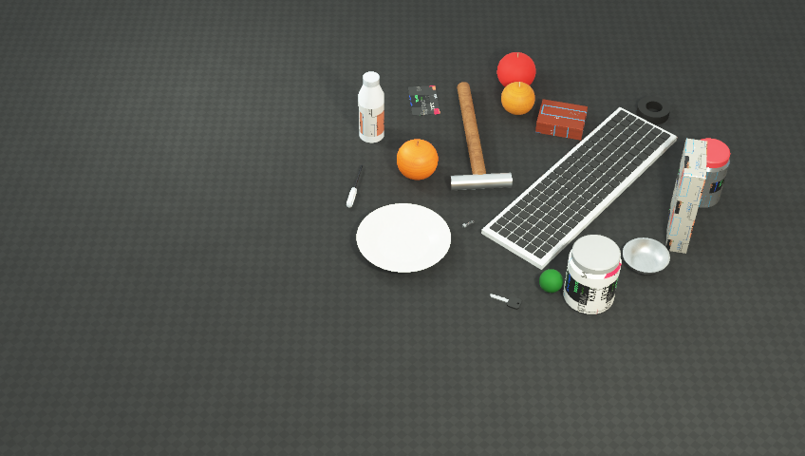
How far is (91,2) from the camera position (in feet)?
8.605

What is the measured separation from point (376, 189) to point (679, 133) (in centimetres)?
59.7

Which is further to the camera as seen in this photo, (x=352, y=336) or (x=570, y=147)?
(x=570, y=147)

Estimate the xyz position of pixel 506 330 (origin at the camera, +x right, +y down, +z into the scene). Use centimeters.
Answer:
(17.0, 16.7, 201.8)

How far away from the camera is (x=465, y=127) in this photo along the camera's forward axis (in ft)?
7.649

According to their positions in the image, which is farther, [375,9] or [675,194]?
[375,9]

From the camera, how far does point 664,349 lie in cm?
199.5

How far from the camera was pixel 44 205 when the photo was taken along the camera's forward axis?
2.204 m

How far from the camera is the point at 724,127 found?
2.368 metres

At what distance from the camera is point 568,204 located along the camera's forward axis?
2.196m

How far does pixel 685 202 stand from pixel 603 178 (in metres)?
0.222

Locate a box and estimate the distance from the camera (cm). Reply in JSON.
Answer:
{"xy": [561, 119], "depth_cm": 233.8}

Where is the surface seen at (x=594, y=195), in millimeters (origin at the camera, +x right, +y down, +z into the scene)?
(345, -59, 2217)

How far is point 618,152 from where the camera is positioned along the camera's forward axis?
2291 mm

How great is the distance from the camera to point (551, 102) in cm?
237.2

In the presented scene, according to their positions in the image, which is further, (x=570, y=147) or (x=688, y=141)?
(x=570, y=147)

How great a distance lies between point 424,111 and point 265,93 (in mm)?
317

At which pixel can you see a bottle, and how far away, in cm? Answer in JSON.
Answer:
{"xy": [371, 108], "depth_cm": 226.6}

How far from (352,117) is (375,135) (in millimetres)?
86
